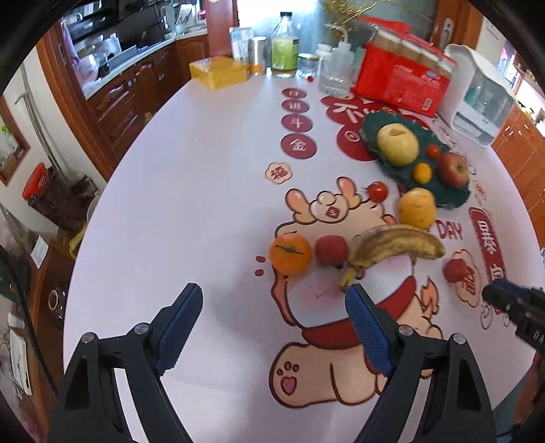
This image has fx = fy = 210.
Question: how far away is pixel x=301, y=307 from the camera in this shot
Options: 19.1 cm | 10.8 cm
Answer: 19.1 cm

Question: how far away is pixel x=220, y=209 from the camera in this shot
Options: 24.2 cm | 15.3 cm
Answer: 24.2 cm

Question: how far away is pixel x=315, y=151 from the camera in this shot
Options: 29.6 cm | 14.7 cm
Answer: 29.6 cm

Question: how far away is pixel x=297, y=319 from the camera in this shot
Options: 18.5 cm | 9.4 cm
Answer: 18.5 cm

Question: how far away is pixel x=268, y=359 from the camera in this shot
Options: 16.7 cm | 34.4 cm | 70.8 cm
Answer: 16.7 cm

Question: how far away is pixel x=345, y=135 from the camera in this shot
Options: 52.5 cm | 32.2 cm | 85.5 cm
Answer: 32.2 cm

